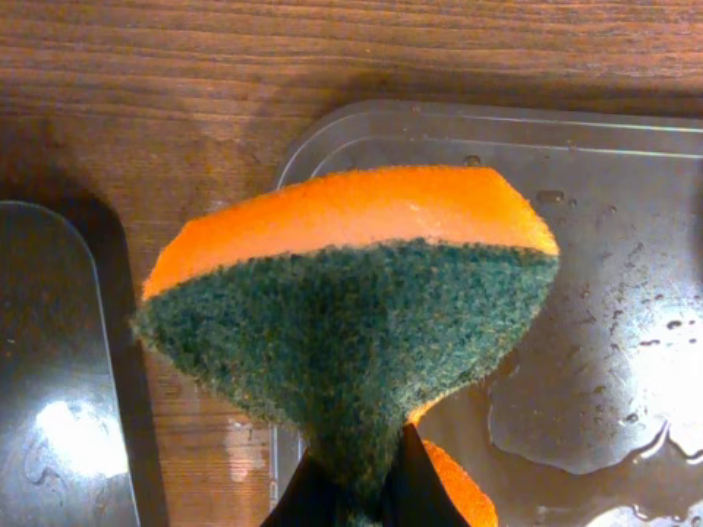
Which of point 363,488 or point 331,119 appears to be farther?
point 331,119

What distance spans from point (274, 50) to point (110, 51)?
0.067 metres

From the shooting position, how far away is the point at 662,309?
0.228 metres

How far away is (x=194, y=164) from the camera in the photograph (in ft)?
0.692

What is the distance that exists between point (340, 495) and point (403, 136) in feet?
0.543

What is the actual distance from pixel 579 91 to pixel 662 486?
8.92 inches

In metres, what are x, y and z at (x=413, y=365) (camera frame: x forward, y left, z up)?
(0.075, -0.010, -0.016)

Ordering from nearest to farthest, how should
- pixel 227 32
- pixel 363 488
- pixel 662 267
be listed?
1. pixel 363 488
2. pixel 227 32
3. pixel 662 267

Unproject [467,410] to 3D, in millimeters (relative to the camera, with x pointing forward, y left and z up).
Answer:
(247, -61, -77)

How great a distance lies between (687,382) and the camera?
241 millimetres

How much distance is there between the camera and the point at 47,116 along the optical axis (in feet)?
0.674

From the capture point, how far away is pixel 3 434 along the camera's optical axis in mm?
252

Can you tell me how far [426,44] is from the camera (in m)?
0.195

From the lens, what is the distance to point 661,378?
240mm

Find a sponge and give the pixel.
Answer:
[356, 306]

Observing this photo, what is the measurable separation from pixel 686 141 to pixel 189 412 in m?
0.271

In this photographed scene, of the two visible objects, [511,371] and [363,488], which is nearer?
[363,488]

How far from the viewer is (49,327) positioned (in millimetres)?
233
